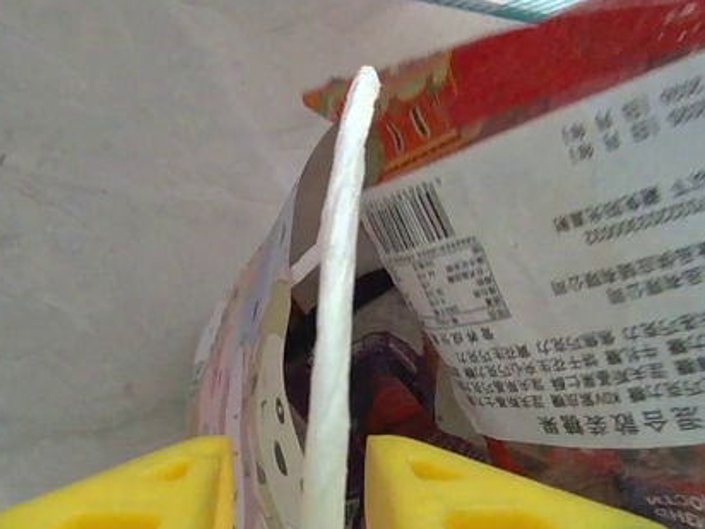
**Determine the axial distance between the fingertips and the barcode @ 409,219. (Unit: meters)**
0.056 meters forward.

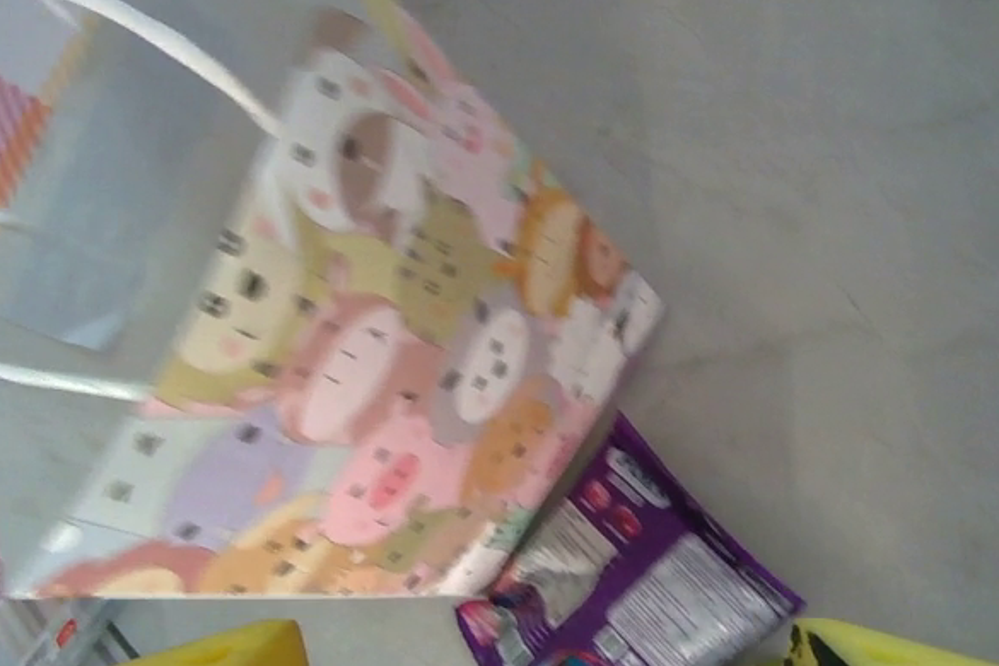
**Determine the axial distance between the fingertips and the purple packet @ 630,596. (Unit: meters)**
0.188 meters forward.

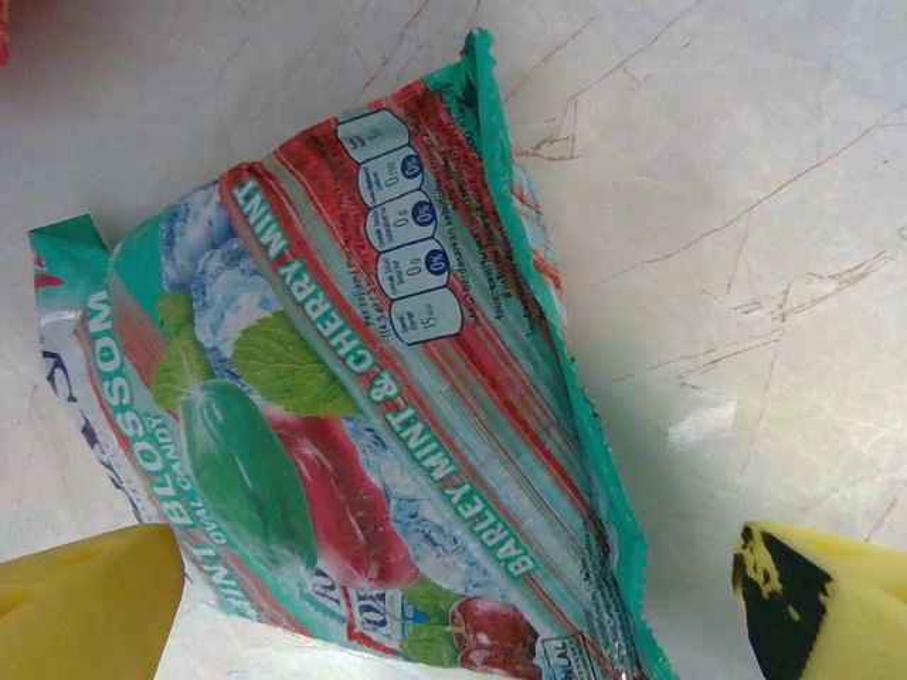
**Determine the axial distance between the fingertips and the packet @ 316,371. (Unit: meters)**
0.023 meters forward.

